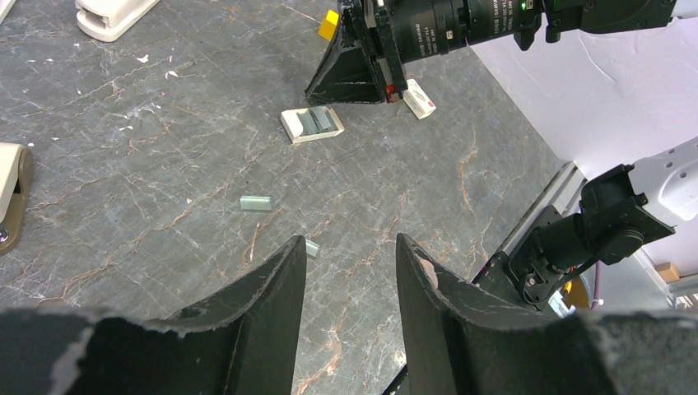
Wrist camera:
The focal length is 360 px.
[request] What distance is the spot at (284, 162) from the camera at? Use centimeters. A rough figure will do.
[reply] 34 centimeters
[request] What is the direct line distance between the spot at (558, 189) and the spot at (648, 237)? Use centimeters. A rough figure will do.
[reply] 25 centimeters
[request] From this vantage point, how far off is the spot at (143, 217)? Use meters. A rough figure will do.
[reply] 0.25 meters
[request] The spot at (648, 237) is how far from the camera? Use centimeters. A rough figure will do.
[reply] 38 centimeters
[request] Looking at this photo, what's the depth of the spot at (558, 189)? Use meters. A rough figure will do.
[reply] 0.62 meters
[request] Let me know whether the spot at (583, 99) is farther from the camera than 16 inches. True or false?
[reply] True
